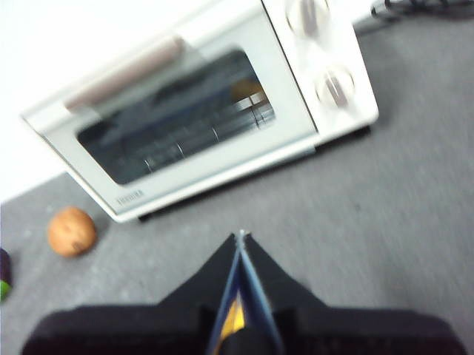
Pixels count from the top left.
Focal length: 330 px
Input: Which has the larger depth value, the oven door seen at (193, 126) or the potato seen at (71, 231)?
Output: potato
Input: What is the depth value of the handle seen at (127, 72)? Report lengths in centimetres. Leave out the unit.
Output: 31.7
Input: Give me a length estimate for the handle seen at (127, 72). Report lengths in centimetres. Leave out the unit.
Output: 13.3
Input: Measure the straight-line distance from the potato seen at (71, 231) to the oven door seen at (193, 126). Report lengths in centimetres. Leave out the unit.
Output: 25.3
